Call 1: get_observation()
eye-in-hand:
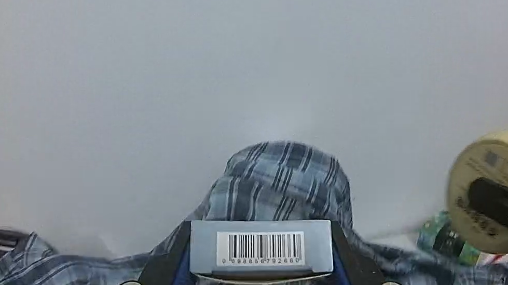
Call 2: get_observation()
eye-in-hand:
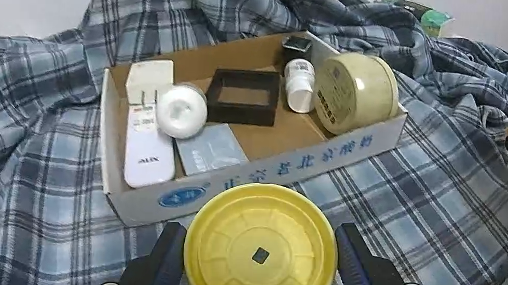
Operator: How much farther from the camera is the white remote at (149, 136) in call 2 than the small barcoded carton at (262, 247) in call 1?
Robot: 15.6 centimeters
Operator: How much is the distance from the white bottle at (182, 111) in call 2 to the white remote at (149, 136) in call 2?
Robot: 4.9 centimeters
